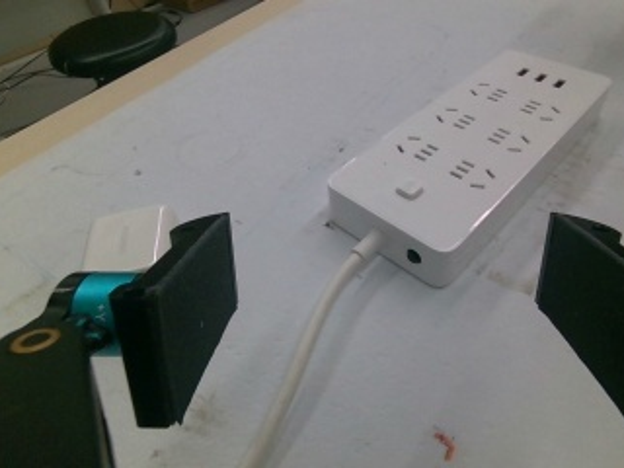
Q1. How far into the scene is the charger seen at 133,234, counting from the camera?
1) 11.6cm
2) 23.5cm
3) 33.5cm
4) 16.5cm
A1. 2)

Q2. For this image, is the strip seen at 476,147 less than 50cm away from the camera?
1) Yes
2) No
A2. 1)

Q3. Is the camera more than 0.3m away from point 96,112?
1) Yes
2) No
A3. 1)

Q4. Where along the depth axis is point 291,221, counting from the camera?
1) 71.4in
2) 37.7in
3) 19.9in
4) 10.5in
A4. 4)

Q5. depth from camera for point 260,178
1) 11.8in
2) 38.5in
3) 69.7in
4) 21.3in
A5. 1)

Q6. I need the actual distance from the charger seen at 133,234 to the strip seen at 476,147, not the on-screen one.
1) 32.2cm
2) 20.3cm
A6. 2)

